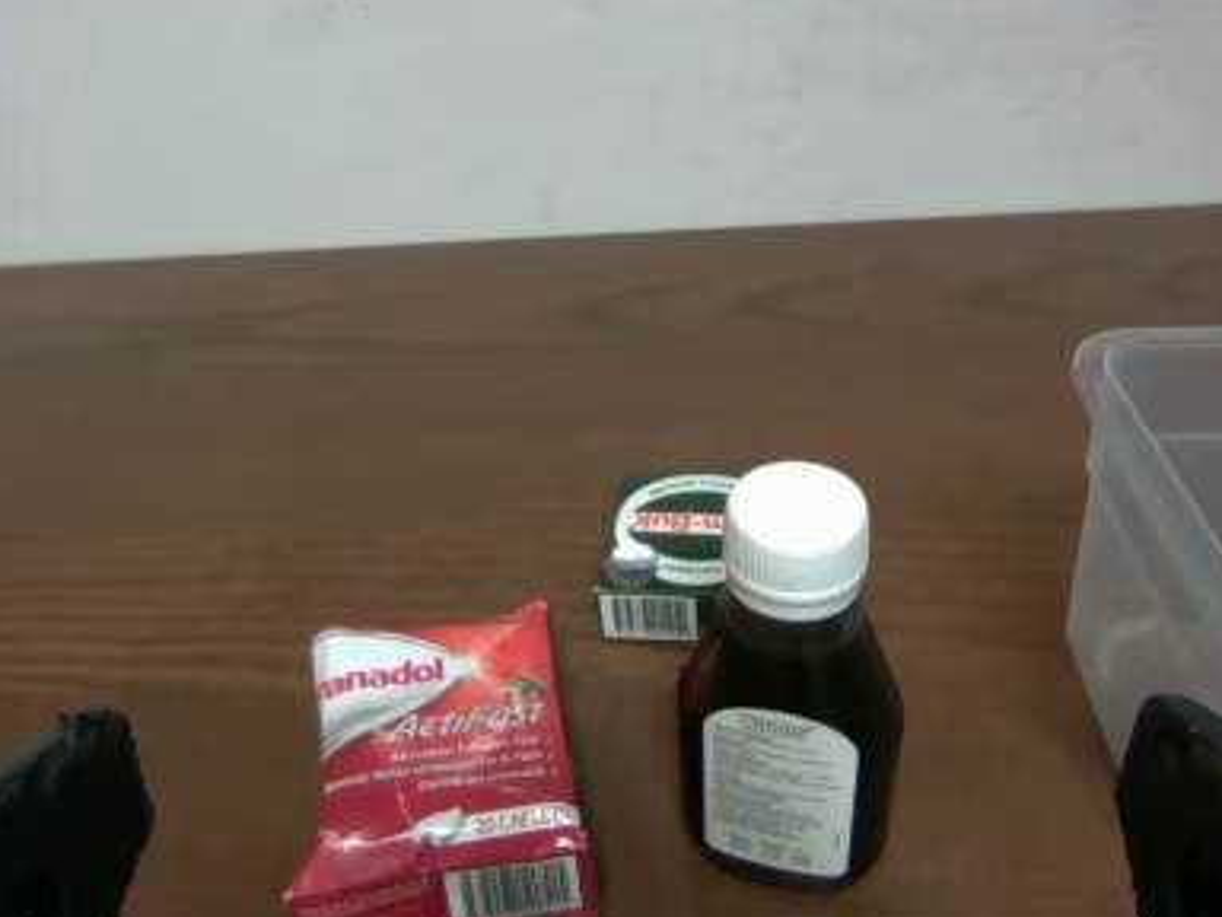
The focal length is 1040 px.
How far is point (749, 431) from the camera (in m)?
0.434
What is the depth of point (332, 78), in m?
0.575
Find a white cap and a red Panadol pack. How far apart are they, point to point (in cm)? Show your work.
White cap: pixel (800, 504), depth ≈ 21.4 cm
Red Panadol pack: pixel (447, 864), depth ≈ 23.7 cm
Difference across the image ≈ 11.5 cm
Depth difference = 23.7 - 21.4 = 2.3 cm
Total distance = √(difference across the image² + depth difference²) = √(11.5² + 2.3²) = 11.7 cm
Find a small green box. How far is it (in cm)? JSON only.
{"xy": [657, 590], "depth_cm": 32.5}
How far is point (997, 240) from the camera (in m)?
0.579
